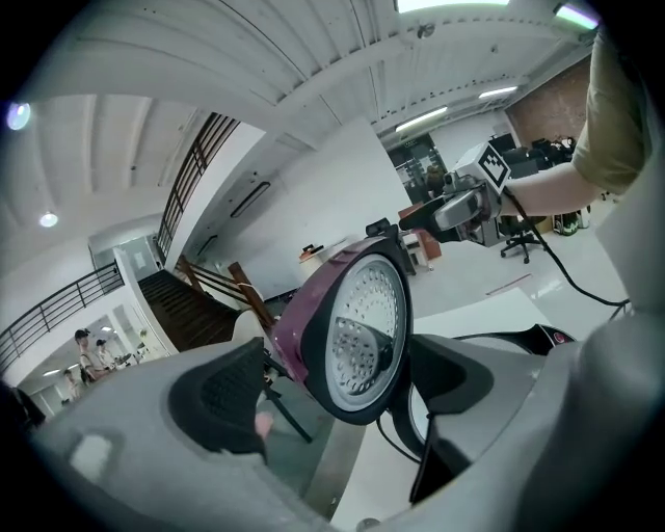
### In terms of depth, which comes first from the camera: the lid near column 353, row 316 or the surface at column 277, row 301?
The lid near column 353, row 316, I think.

### In terms of depth, which comes first from the camera: the surface at column 206, row 155 or the surface at column 428, row 135?
The surface at column 206, row 155, I think.

### In terms of depth, which comes first from the camera: the surface at column 222, row 151 or the surface at column 321, row 236?
The surface at column 222, row 151, I think.

### In terms of depth, which comes first from the camera: the surface at column 447, row 141 or the surface at column 326, row 143?
The surface at column 326, row 143, I think.

### Checking: how far is the lid near column 353, row 316 from the surface at column 206, row 155?
I get 3.29 m.

### Kindly provide the distance between the surface at column 447, row 141 and the surface at column 321, row 236.
Best guess: 4.30 m.

